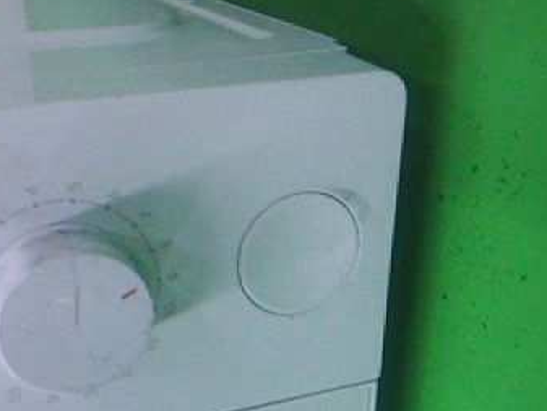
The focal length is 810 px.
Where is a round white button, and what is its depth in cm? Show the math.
Location: (301, 247)
Opposite edges: (251, 298), (346, 203)
Apparent size = sqrt((346 - 251)^2 + (298 - 203)^2) = 134 px
Real size ≈ 3.4 cm
Distance = focal length * real size / apparent size = 810 * 3.4 / 134 = 20.6 cm
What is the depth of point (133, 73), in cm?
19.9
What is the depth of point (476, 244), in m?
0.211
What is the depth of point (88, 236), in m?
0.183
